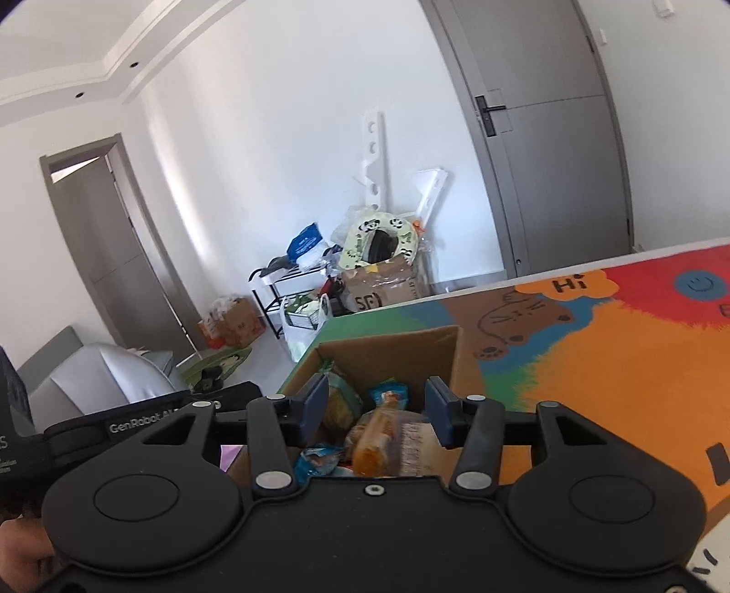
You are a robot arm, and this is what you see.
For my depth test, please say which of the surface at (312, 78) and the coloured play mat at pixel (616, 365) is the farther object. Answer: The more distant is the surface at (312, 78).
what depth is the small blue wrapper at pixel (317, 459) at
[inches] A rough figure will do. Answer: Around 10in.
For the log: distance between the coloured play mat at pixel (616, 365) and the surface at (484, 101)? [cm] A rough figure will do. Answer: The distance is about 166cm.
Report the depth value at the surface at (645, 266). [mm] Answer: 411mm.
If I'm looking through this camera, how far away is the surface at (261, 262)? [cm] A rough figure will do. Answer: I'd say 232cm.
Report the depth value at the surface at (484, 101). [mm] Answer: It's 1490mm away.
